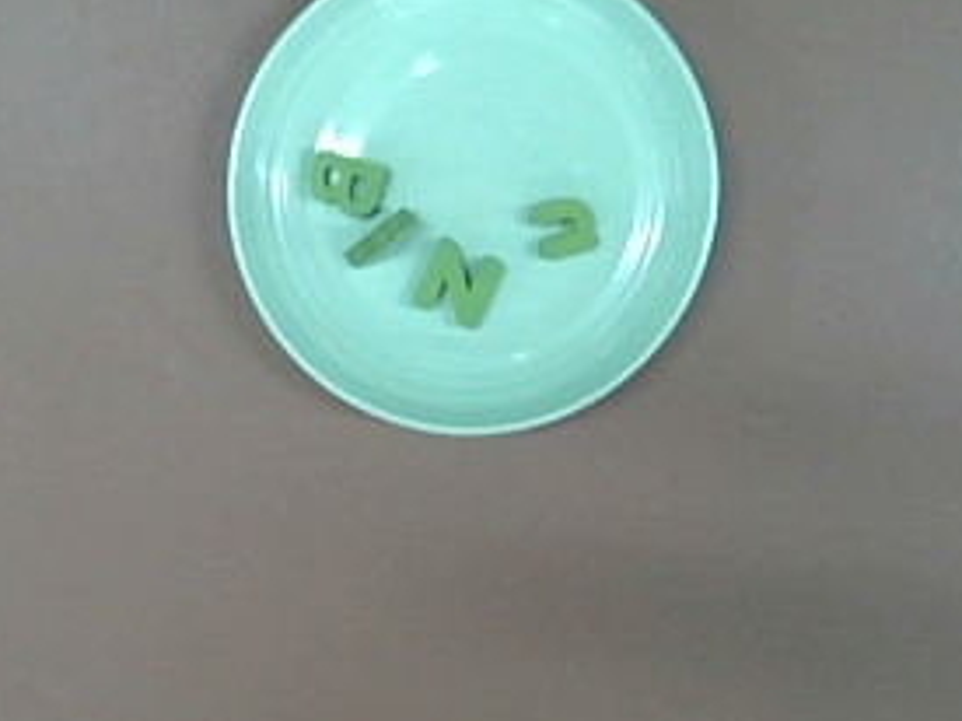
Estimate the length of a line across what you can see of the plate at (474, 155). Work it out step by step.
True size ≈ 20.0 cm
Edges: (229, 187), (718, 187)
Size in pixels = 718 - 229 = 489 px
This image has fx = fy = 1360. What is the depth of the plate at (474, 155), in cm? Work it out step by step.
Depth = focal length · true size / size in pixels = 1360 · 20.0 / 489 = 55.6 cm
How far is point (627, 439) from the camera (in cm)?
59.1
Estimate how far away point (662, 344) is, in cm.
58.5
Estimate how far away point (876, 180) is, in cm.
57.1
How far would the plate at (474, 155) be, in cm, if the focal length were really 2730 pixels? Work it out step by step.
Depth = focal length · true size / size in pixels = 2730 · 20.0 / 489 = 111.7 cm
